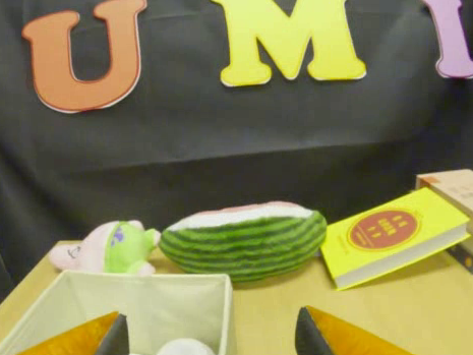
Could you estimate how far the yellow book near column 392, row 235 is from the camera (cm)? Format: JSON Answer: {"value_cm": 52.4}
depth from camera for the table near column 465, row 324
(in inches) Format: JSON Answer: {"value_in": 13.5}
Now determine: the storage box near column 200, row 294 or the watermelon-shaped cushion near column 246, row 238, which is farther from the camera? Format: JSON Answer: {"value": "watermelon-shaped cushion"}
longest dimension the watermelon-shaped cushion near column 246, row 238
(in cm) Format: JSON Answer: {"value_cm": 28.4}
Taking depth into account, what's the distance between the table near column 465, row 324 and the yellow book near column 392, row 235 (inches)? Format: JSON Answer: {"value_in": 9.5}
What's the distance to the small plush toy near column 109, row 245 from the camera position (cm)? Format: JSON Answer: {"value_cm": 54.4}
